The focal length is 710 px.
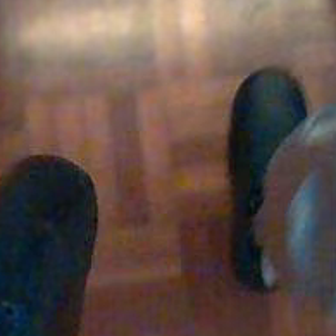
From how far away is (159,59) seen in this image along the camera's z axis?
0.64 metres

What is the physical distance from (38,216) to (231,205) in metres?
0.56

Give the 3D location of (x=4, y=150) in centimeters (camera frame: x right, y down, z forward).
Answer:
(-15.3, -1.6, 65.3)

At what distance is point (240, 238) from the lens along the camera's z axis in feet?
2.03

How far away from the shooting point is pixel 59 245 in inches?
3.21

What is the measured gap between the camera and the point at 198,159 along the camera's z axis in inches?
25.37

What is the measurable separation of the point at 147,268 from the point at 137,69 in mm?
185

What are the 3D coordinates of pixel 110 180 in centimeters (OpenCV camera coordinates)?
(-5.3, 1.2, 65.0)

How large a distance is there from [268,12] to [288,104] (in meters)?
0.09

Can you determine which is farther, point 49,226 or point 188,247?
point 188,247

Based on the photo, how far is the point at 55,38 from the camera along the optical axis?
64.7 centimetres

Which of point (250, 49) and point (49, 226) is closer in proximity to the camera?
point (49, 226)

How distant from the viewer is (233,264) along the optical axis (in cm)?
63.3

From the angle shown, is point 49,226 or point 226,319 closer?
point 49,226

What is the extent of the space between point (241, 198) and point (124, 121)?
13.2 centimetres

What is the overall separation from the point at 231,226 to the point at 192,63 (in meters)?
0.16

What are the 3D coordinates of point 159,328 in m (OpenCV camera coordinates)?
(-0.008, 0.152, 0.655)

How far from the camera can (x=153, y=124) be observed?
25.43 inches

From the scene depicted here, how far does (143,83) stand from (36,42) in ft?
0.35

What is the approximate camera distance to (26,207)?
84mm

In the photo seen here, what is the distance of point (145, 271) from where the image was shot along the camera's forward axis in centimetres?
65.0
